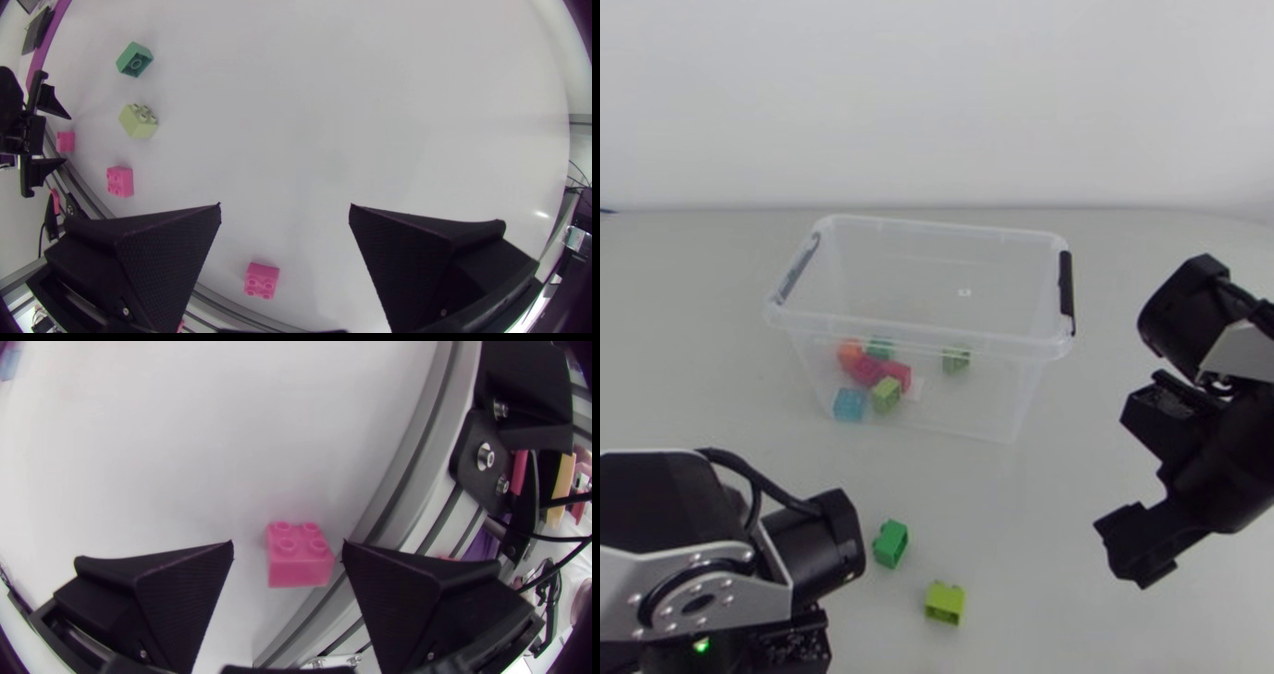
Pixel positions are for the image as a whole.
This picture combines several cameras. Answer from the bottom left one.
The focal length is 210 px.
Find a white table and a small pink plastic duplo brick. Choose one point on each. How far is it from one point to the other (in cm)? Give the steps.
White table: at (185, 433), depth ≈ 9.3 cm
Small pink plastic duplo brick: at (298, 553), depth ≈ 9.6 cm
Offset in the image plane ≈ 8.1 cm
Depth offset = 9.6 − 9.3 = 0.3 cm
Distance = √(offset in the image plane² + depth offset²) = √(8.1² + 0.3²) = 8.1 cm
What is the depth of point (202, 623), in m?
0.07
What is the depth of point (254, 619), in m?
0.15
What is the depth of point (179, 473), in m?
0.10
